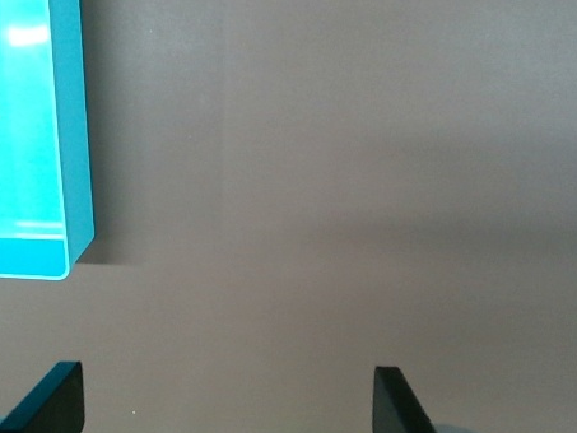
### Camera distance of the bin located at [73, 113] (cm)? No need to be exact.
53cm.

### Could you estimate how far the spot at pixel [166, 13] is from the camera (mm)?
541mm.

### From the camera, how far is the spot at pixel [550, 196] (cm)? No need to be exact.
60cm.

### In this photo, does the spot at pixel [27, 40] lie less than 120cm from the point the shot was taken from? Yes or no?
Yes.

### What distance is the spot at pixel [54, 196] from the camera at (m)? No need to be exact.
0.59m.

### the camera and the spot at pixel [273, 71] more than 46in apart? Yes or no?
No.

